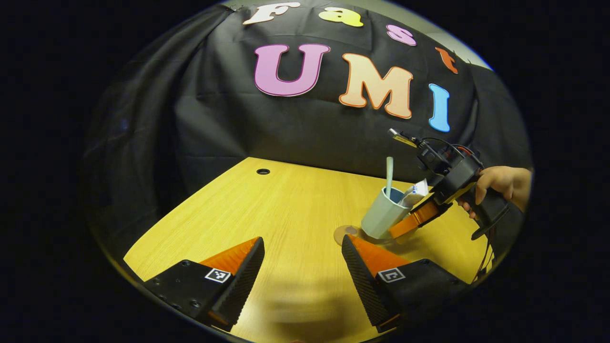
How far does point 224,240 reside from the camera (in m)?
0.239

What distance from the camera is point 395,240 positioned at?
0.964 feet

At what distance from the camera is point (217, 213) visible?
1.003 ft

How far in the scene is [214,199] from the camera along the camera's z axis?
1.147 ft

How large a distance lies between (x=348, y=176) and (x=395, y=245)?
411mm

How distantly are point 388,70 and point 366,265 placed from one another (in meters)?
0.768

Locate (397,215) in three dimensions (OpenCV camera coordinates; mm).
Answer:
(167, 85, 231)

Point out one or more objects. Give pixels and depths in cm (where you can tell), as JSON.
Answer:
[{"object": "round brown coaster", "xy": [344, 233]}, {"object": "yellow wood-grain bench", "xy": [286, 209], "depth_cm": 37.5}]

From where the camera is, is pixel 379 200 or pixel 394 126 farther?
pixel 394 126

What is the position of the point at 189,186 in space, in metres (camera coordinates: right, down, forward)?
(-0.644, 0.074, 0.670)

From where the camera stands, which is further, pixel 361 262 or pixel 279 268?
pixel 279 268

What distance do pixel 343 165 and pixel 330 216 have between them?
0.374 metres

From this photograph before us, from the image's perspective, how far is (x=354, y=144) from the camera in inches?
24.64

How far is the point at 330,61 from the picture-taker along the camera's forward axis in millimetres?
450

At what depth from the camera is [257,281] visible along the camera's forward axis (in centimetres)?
17.3

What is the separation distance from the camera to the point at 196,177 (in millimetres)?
657

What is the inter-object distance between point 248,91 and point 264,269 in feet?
2.250

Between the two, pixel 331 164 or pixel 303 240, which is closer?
pixel 303 240
